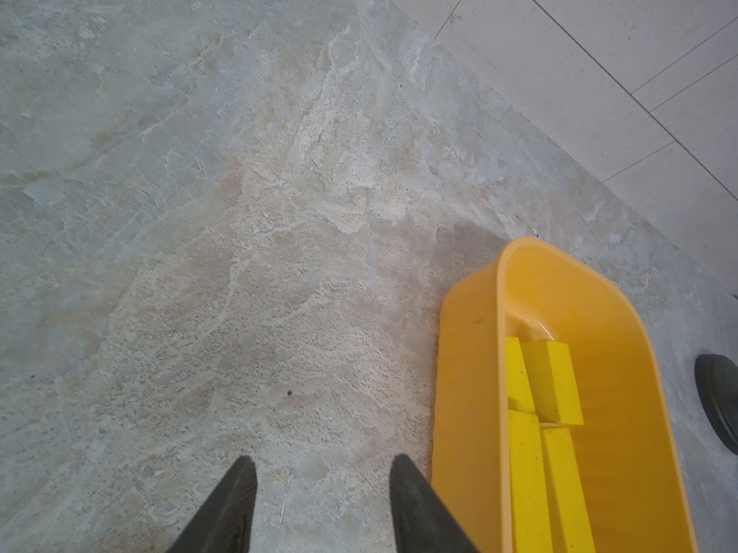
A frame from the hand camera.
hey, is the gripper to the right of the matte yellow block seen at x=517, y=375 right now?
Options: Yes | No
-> No
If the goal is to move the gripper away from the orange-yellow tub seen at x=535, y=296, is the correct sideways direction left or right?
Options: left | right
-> left
